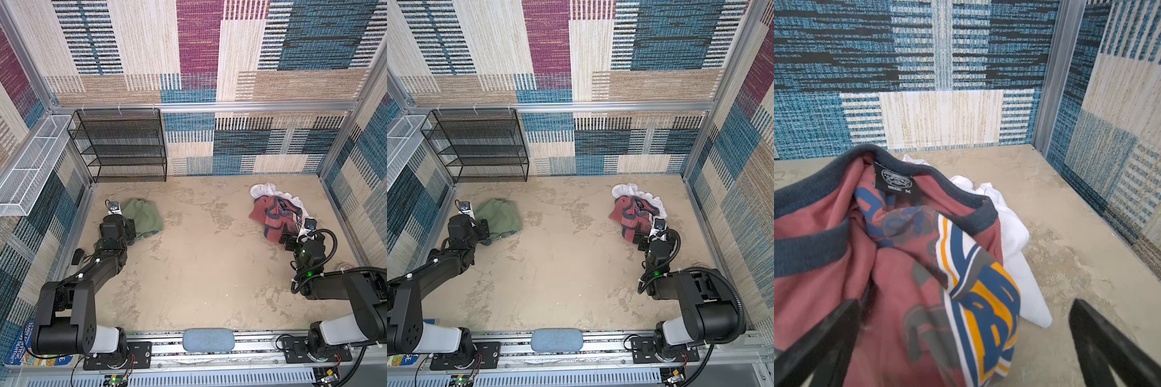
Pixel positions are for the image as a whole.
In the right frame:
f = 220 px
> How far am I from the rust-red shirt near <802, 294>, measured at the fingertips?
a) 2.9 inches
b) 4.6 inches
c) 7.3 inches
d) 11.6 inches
a) 2.9 inches
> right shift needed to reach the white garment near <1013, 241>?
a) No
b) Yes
b) Yes
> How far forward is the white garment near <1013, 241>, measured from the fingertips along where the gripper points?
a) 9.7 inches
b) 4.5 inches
b) 4.5 inches
